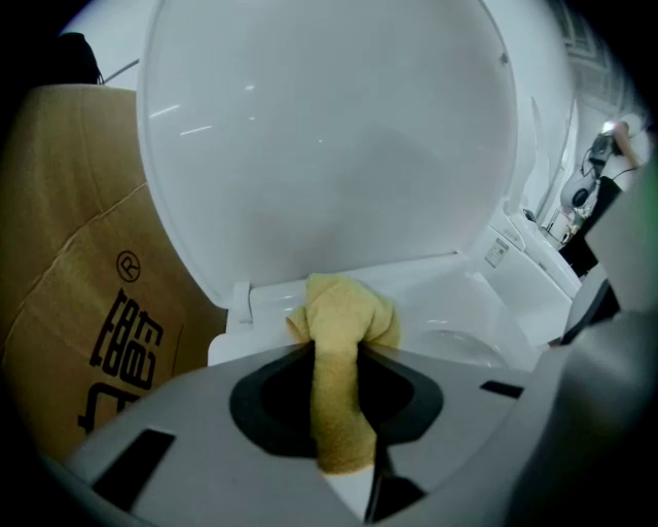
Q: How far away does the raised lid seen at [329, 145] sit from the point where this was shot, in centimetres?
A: 8.0
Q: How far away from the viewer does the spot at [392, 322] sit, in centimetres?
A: 12.2
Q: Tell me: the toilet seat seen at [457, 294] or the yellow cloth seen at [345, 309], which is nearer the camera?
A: yellow cloth
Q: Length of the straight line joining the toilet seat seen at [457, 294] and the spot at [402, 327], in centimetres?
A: 9.5
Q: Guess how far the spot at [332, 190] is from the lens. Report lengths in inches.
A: 3.9
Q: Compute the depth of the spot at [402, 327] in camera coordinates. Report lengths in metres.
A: 0.130
